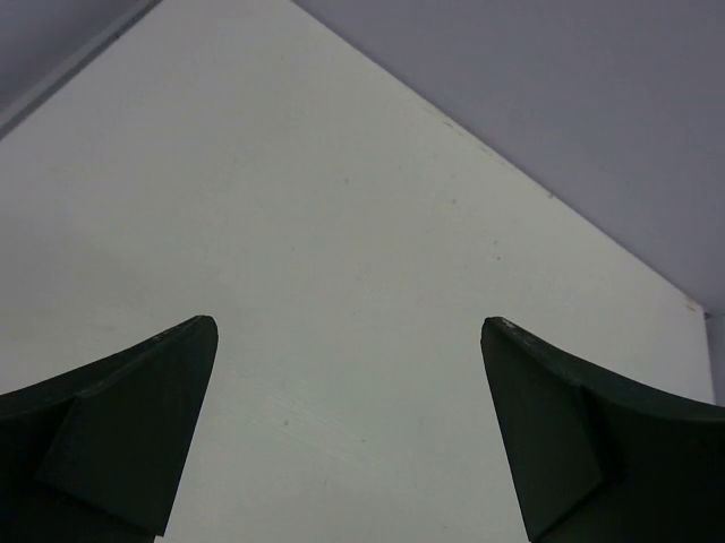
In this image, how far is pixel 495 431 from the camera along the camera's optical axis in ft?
1.790

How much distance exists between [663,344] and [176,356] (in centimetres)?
90.3

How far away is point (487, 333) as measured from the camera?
0.144 metres

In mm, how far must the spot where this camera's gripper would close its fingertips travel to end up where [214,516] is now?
318

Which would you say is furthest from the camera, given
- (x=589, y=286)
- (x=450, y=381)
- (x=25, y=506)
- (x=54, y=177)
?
(x=589, y=286)

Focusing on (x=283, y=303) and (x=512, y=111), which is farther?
(x=512, y=111)

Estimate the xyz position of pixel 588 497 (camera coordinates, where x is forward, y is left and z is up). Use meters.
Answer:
(0.080, -0.041, -0.040)

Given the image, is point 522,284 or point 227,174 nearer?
point 227,174

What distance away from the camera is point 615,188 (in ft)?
2.454

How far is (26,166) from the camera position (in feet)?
1.320

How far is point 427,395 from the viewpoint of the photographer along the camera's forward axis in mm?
518

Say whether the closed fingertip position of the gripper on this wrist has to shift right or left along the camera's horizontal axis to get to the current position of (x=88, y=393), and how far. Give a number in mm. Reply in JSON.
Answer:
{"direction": "left", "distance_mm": 48}

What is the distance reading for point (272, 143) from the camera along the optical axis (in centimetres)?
54.5

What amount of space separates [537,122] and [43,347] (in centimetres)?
70.2

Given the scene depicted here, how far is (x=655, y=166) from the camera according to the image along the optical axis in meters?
0.695

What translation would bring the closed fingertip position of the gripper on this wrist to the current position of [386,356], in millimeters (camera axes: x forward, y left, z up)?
(362, -30, -75)

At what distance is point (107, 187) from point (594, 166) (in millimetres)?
706

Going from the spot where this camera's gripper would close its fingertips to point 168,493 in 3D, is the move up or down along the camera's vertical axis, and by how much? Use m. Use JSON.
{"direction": "down", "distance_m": 0.040}

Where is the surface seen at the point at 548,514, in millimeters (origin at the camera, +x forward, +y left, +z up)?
(97, -41, -53)

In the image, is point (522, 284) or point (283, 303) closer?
point (283, 303)

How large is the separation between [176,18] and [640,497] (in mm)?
656

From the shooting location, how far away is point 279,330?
0.462 meters

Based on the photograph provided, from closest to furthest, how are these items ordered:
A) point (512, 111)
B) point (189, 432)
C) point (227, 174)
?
point (189, 432)
point (227, 174)
point (512, 111)

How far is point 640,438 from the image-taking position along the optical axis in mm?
65

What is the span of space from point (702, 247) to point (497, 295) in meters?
0.455

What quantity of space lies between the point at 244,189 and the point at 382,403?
28.6 cm

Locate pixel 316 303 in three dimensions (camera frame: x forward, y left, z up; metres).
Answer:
(0.493, 0.055, -0.029)
